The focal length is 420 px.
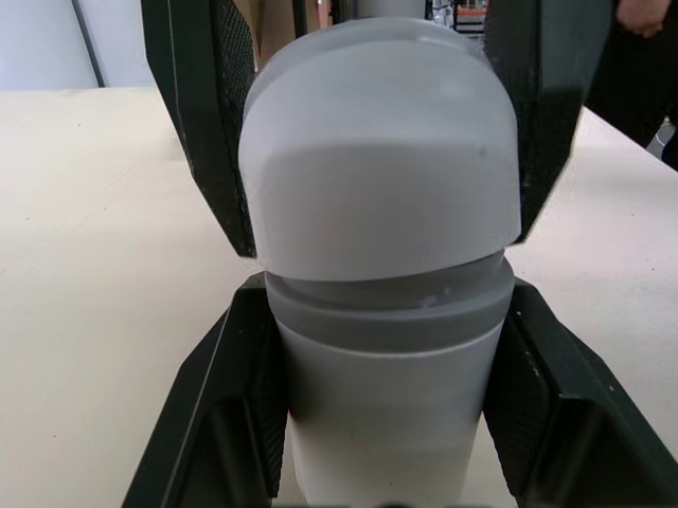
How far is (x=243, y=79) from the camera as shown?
0.223 feet

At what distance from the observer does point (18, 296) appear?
0.195 metres

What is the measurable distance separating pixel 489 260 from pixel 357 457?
1.65 inches

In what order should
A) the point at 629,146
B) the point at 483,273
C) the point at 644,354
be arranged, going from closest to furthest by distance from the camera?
the point at 483,273 → the point at 644,354 → the point at 629,146

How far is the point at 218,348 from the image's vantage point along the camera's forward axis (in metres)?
0.065

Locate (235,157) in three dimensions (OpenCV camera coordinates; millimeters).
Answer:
(-17, -16, 67)

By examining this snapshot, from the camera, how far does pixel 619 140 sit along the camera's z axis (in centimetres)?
35.3

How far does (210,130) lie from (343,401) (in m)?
0.048

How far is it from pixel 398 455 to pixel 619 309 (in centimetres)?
14.0

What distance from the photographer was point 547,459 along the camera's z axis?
62 mm

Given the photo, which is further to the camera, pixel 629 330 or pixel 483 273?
pixel 629 330

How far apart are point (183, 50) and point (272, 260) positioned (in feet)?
0.114

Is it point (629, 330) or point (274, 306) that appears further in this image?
point (629, 330)

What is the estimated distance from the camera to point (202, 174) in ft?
0.219

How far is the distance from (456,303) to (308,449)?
0.142 ft

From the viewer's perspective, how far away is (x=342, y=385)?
0.066 m

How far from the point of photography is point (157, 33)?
62mm

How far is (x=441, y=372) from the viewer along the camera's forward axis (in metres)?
0.063

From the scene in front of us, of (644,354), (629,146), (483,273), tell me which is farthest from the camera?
(629,146)

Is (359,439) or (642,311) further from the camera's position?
(642,311)

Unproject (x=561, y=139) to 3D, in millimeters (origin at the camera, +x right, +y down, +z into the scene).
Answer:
(34, -18, 64)

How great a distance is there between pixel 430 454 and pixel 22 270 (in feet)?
0.772

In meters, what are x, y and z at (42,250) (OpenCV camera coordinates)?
(-0.171, -0.003, 0.235)
